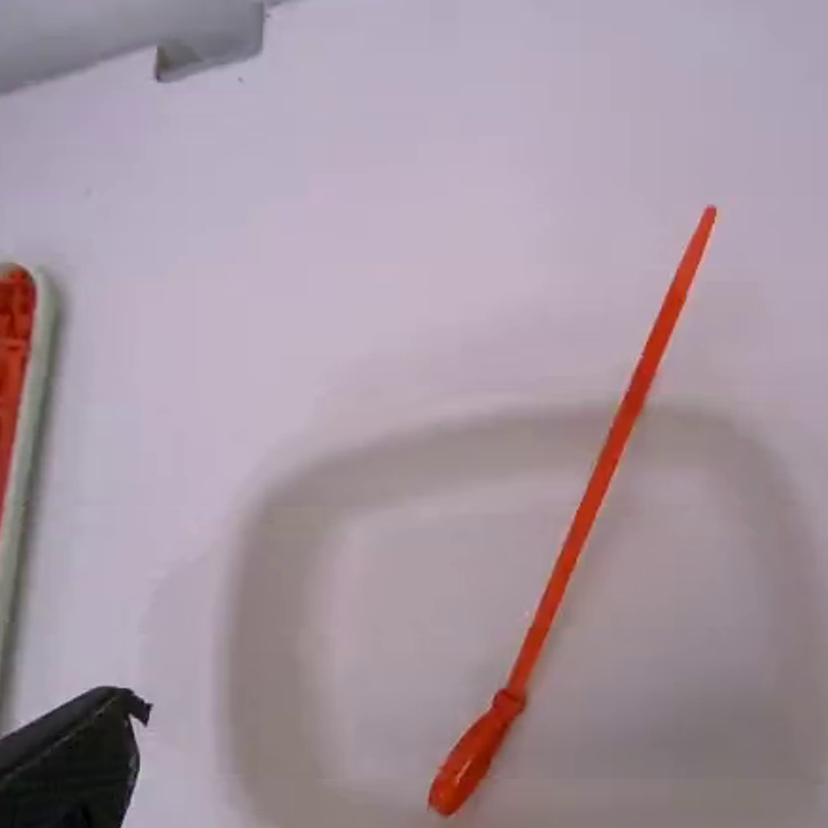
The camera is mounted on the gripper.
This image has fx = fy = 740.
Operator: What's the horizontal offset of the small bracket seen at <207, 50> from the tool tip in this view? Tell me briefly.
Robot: Roughly 15.8 cm to the left.
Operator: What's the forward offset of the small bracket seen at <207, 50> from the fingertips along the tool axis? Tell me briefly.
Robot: Close to 38.5 cm.
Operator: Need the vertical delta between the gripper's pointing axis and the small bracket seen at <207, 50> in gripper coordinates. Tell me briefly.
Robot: Approximately 9.6 cm up.
